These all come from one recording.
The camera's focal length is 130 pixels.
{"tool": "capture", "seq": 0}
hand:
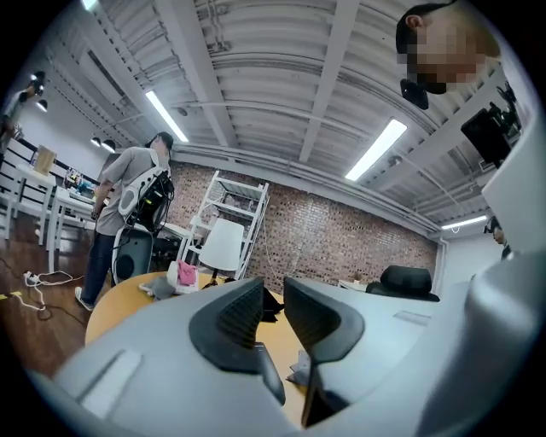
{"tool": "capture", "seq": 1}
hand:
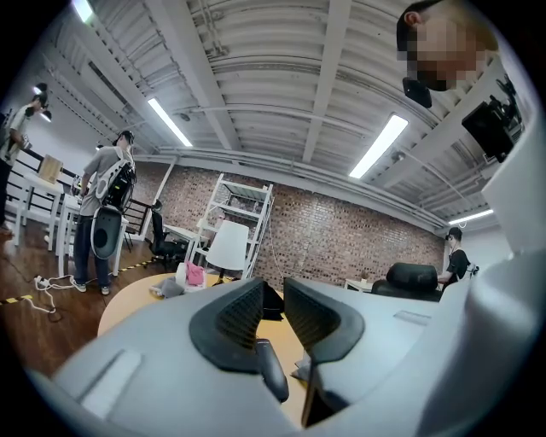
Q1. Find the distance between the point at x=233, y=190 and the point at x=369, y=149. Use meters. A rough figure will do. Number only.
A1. 2.5

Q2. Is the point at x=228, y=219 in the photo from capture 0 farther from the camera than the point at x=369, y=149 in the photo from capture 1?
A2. Yes.

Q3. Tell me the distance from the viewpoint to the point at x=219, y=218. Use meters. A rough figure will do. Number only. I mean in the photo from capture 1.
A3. 2.3

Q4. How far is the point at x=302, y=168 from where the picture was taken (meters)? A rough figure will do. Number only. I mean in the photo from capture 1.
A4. 2.5

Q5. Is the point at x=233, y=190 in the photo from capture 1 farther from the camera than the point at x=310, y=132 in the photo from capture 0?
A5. Yes.

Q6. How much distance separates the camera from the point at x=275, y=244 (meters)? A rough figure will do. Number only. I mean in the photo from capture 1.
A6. 2.7

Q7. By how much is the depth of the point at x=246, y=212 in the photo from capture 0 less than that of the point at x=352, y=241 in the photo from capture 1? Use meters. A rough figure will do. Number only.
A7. 0.5

